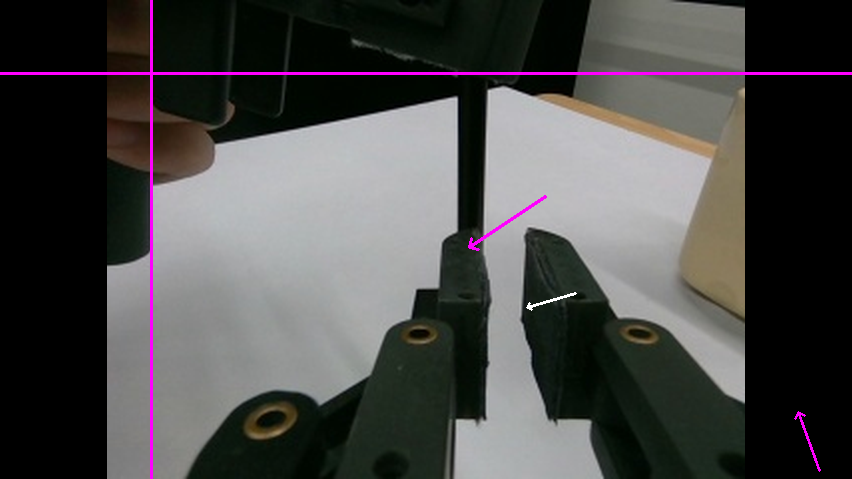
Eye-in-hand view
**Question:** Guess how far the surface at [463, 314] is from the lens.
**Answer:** Around 0.068 metres.

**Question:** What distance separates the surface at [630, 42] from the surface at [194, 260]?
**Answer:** approx 1.574 metres

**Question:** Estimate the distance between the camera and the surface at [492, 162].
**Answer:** Around 0.389 metres.

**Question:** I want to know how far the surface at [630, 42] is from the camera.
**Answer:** Looks like 1.419 metres.

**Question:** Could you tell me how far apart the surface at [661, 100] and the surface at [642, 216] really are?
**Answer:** That's roughly 1.349 metres.

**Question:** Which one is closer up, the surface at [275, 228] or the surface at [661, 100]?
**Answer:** Pretty sure it's the surface at [275, 228].

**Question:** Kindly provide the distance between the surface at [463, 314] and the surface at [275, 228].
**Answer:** Roughly 0.265 metres.

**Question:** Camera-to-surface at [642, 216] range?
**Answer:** Somewhere near 0.304 metres.

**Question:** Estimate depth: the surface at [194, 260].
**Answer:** Looks like 0.282 metres.

